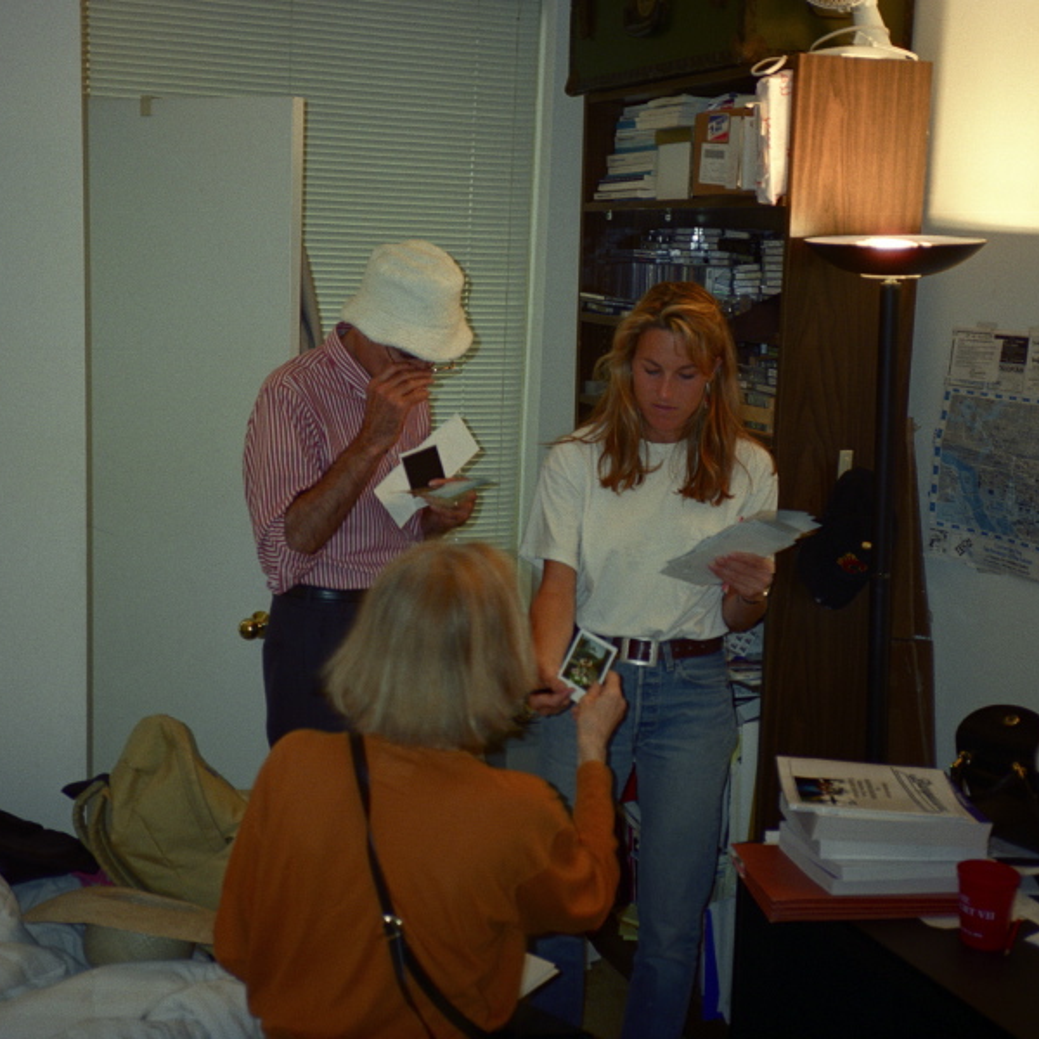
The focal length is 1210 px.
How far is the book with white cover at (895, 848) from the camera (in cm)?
199.8
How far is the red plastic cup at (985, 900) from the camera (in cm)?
185.0
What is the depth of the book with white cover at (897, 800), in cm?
204.9
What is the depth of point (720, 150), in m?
2.848
